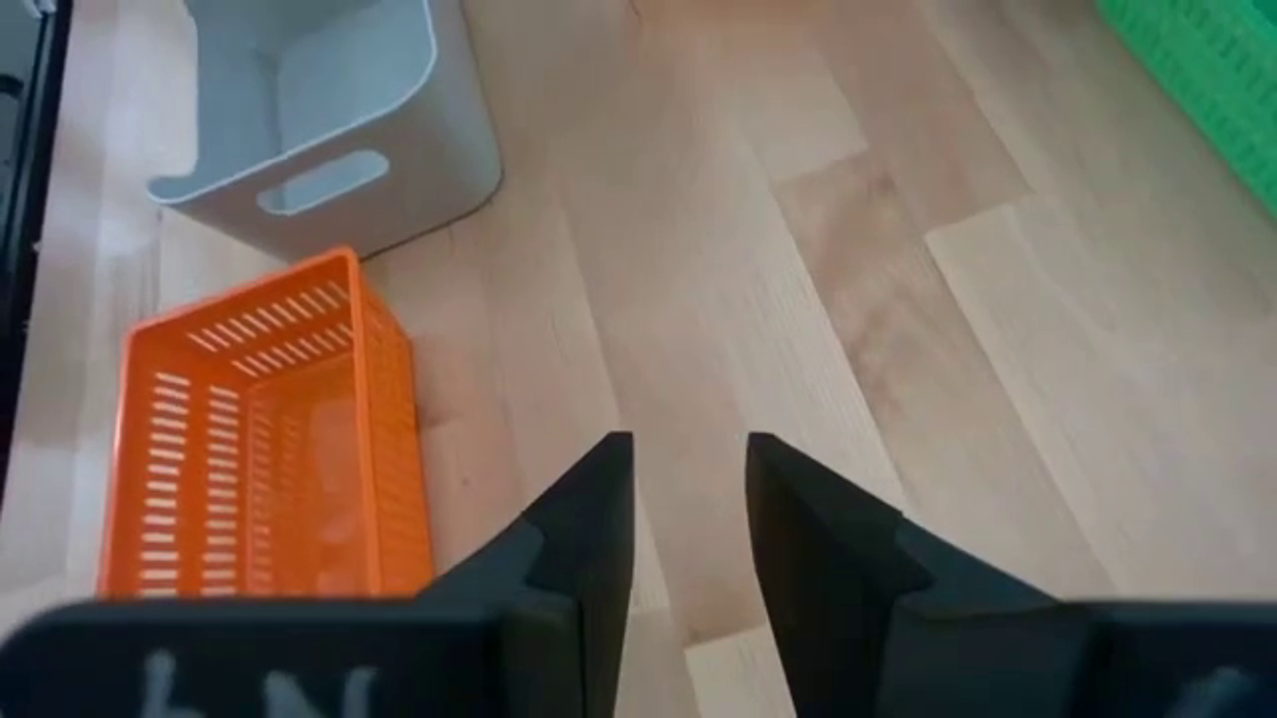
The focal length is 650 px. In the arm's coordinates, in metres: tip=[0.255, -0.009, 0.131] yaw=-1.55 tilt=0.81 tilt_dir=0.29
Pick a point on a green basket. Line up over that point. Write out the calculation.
Green basket: at (1204, 40)
Spot straight below the gripper: (774, 562)
Gap right in the picture ≈ 0.172 m
Gap up in the picture ≈ 0.174 m
Picture right, in the arm's axes = (cos(yaw), sin(yaw)) = (cos(-1.55), sin(-1.55)) = (0.021, -1.000)
Picture up, in the arm's axes = (-sin(yaw), cos(yaw)) = (1.000, 0.021)
Move = gap right × picture right + gap up × picture up = 0.172 × (0.021, -1.000) + 0.174 × (1.000, 0.021) = (0.178, -0.168) m
Target = tip + move = (0.255, -0.009) + (0.178, -0.168) = (0.433, -0.177) m
Length of the move = √(0.178² + (-0.168)²) = 0.245 m
Lined up before moving (within 0.02 m)? 0.245 ≥ 0.02, so no
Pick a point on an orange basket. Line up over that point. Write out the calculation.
Orange basket: at (268, 487)
Spot straight below the gripper: (774, 562)
Gap right in the picture ≈ -0.222 m
Gap up in the picture ≈ 0.038 m
Picture right, in the arm's axes = (cos(yaw), sin(yaw)) = (cos(-1.55), sin(-1.55)) = (0.021, -1.000)
Picture up, in the arm's axes = (-sin(yaw), cos(yaw)) = (1.000, 0.021)
Move = gap right × picture right + gap up × picture up = -0.222 × (0.021, -1.000) + 0.038 × (1.000, 0.021) = (0.033, 0.223) m
Target = tip + move = (0.255, -0.009) + (0.033, 0.223) = (0.288, 0.214) m
Length of the move = √(0.033² + 0.223²) = 0.225 m
Lined up before moving (within 0.02 m)? 0.225 ≥ 0.02, so no
